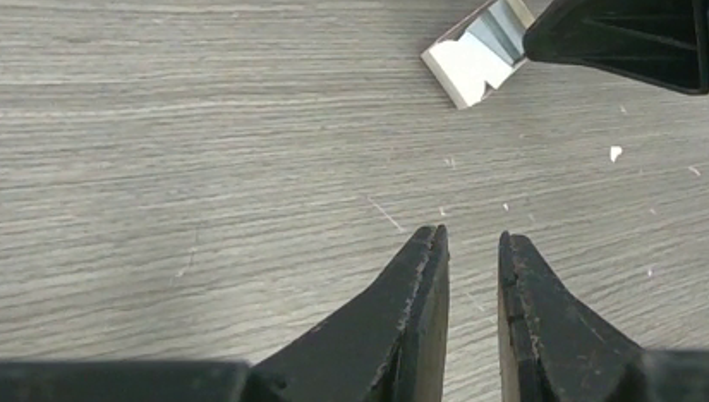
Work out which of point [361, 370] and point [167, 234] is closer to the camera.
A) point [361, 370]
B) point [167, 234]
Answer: A) point [361, 370]
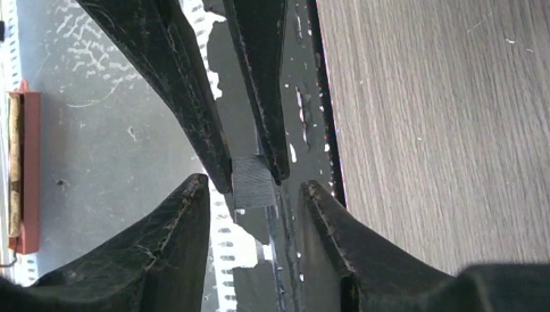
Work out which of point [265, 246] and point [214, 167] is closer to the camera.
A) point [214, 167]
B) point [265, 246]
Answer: A) point [214, 167]
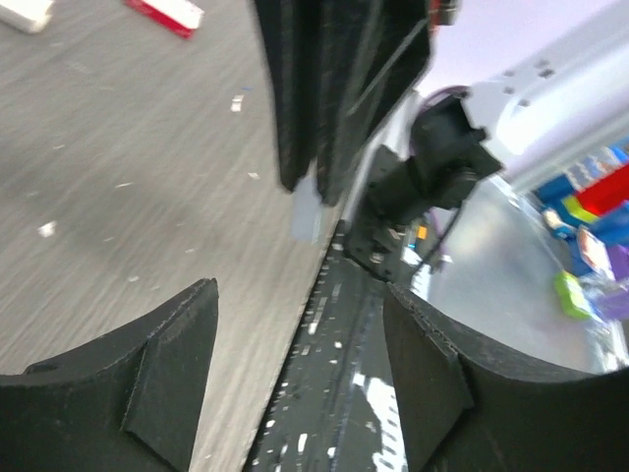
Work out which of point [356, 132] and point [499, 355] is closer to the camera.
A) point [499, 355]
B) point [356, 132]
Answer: A) point [499, 355]
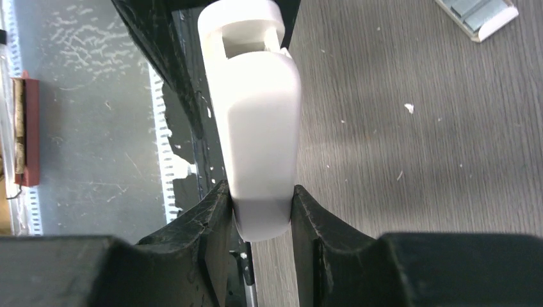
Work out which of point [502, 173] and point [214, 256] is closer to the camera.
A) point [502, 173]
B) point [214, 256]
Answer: B) point [214, 256]
